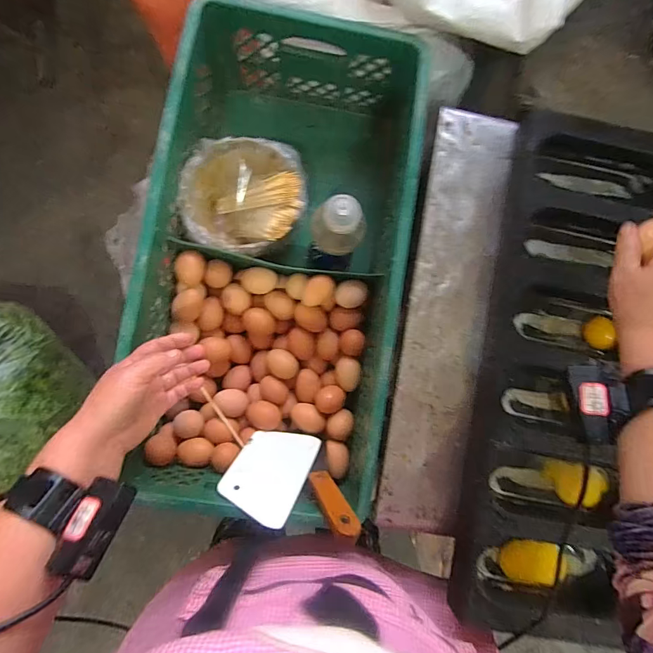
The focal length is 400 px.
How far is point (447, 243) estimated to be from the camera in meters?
0.499

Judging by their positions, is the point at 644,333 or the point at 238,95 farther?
the point at 238,95

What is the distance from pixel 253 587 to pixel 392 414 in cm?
23.1

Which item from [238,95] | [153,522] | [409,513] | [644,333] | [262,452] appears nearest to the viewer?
[644,333]

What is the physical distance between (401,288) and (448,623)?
1.334 feet

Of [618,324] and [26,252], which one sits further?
[26,252]

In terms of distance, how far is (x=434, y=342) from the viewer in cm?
48.7

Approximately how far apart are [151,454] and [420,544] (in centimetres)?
56.7

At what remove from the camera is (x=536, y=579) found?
1.461ft

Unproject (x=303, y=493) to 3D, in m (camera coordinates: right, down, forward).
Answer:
(-0.028, 0.208, 0.498)

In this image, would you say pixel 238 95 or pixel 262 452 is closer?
pixel 262 452

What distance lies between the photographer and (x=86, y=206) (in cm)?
126.5

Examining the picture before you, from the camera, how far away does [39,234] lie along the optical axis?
1.270 metres

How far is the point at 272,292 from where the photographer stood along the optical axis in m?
0.607

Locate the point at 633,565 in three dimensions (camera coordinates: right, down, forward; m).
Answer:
(0.222, 0.173, 0.283)

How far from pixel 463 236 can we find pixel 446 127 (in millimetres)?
150

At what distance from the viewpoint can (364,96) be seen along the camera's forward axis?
65.3cm

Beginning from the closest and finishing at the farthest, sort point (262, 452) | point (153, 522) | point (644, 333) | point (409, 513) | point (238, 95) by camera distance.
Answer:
point (644, 333) < point (409, 513) < point (262, 452) < point (238, 95) < point (153, 522)

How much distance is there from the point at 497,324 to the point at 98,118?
1405 millimetres

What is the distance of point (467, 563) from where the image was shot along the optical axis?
0.452m

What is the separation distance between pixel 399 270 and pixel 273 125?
0.399 metres

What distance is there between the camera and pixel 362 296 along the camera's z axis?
58.8 centimetres

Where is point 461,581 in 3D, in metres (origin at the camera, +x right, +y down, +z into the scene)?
(0.154, 0.289, 0.450)
